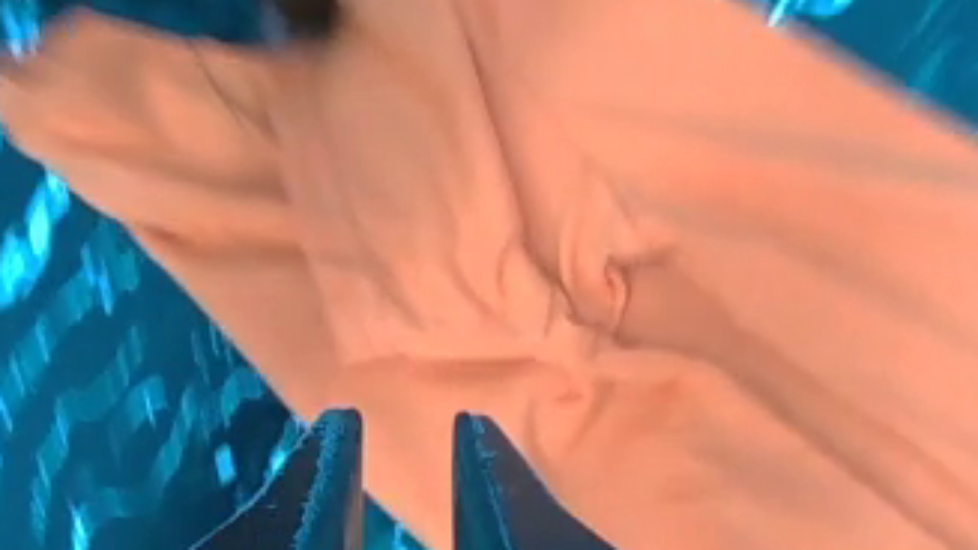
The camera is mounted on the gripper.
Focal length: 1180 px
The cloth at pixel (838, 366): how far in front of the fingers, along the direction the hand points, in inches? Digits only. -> 5.3
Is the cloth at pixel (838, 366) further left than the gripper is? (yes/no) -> No
